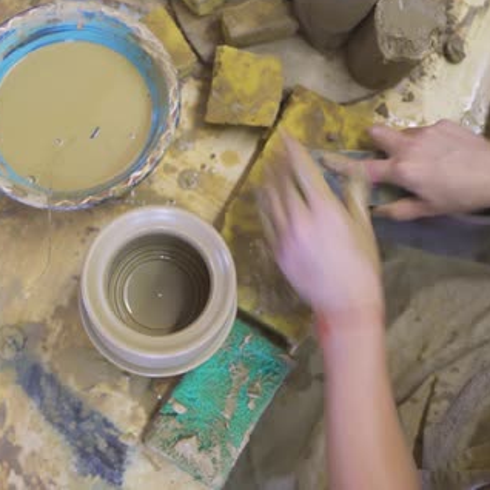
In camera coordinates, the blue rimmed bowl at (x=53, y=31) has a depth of 70 centimetres.
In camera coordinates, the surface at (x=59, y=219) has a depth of 71 centimetres.
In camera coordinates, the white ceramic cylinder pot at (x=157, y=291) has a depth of 67 centimetres.
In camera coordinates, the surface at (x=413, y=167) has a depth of 67 centimetres.
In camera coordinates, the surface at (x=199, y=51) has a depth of 73 centimetres.
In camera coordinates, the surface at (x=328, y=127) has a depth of 70 centimetres.
